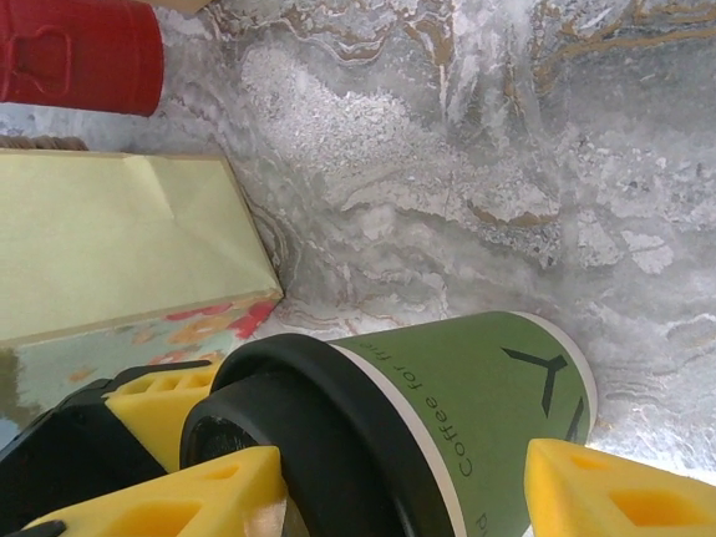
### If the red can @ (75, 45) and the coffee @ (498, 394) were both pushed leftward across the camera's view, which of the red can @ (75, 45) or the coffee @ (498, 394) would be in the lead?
The red can

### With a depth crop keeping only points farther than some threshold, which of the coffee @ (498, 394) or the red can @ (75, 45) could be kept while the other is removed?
The red can

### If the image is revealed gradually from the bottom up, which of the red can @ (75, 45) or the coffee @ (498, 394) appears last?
The red can

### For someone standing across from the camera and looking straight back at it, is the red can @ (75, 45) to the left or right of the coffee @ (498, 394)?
Right

